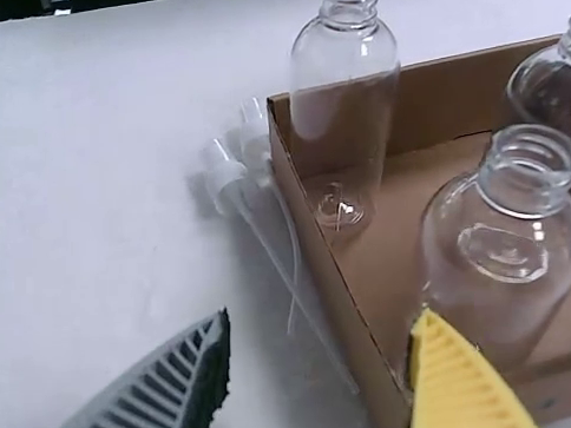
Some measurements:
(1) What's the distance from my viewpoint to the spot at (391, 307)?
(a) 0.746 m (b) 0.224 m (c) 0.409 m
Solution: (b)
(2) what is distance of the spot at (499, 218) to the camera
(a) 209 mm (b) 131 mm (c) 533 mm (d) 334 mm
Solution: (b)
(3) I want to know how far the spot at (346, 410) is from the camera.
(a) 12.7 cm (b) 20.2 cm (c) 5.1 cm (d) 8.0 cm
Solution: (b)
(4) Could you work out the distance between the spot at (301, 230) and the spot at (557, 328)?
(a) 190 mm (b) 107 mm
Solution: (b)
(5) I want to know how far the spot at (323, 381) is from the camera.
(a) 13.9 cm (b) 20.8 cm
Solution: (b)
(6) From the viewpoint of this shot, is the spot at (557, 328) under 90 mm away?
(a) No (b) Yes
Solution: (a)
